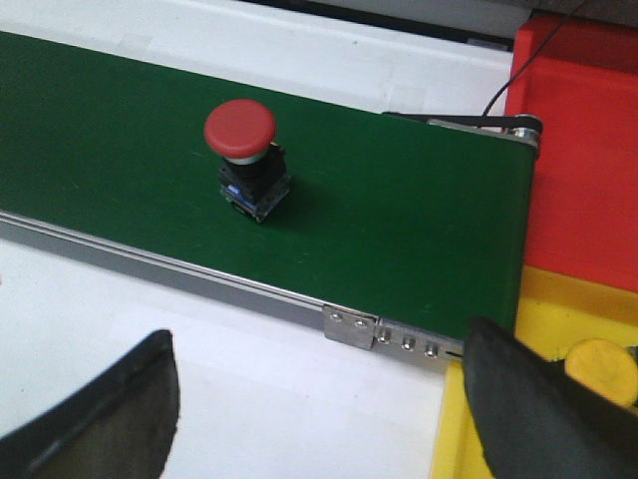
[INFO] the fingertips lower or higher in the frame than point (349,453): higher
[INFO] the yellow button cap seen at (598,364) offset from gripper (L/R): right 14.8 centimeters
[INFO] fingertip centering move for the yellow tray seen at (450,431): right 7.7 centimeters and down 14.8 centimeters
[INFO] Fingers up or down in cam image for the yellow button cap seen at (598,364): down
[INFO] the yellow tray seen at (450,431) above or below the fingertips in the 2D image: below
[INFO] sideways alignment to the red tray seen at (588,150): right 22.5 centimeters
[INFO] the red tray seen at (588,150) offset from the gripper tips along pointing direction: 31.9 centimeters
